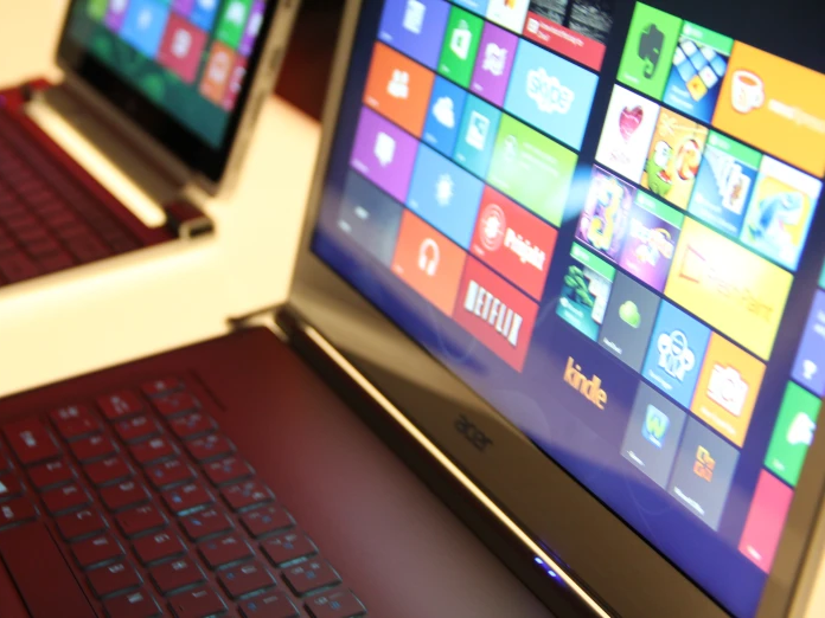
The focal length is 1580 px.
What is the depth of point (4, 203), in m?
0.606
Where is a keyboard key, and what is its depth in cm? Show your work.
Location: (311, 577)
Endpoints: (283, 580), (338, 574)
Size in pixels = sqrt((338 - 283)^2 + (580 - 574)^2) = 55 px
True size: about 1.5 cm
Depth = focal length * true size / size in pixels = 1580 * 1.5 / 55 = 43.1 cm
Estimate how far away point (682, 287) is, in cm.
39.0
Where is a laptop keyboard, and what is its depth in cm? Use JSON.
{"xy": [142, 513], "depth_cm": 44.4}
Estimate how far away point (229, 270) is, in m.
0.583
